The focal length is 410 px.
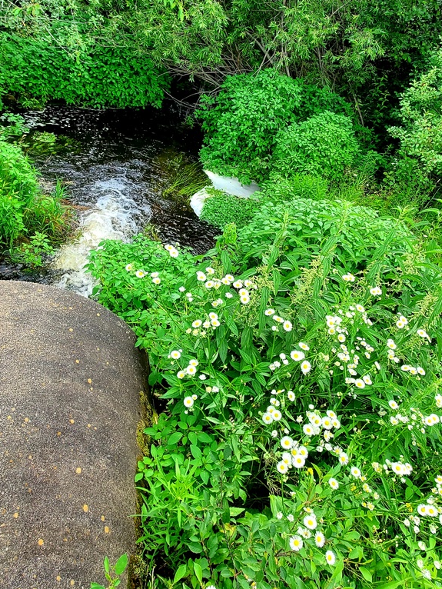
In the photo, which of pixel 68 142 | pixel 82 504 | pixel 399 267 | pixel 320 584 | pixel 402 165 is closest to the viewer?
pixel 320 584

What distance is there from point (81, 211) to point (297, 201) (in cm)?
334

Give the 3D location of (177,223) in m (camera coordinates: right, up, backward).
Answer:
(-0.60, 1.04, -5.72)

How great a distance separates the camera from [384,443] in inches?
76.7

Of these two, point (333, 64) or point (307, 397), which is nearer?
point (307, 397)

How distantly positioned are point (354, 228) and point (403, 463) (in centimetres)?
146

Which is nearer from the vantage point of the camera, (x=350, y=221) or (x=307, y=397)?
(x=307, y=397)

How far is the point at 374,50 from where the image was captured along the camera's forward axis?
6.00 meters

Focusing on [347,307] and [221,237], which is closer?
[347,307]

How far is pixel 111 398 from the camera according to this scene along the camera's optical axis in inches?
91.1

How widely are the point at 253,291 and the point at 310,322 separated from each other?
0.35m

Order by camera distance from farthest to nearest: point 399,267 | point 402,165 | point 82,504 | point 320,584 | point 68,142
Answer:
point 68,142 → point 402,165 → point 399,267 → point 82,504 → point 320,584

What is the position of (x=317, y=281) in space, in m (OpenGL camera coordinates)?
(0.48, 0.08, -2.06)

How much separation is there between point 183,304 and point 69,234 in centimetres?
297

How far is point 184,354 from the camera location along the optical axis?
2323 mm

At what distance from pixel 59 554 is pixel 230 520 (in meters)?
0.69

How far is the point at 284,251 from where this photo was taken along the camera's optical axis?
2.78 meters

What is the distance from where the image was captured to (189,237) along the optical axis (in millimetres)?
5509

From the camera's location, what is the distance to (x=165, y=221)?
5701 mm

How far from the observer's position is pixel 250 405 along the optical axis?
220 cm

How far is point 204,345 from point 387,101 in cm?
728

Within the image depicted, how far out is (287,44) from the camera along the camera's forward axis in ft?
21.4

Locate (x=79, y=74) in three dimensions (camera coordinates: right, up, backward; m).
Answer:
(-2.79, 4.39, -7.67)
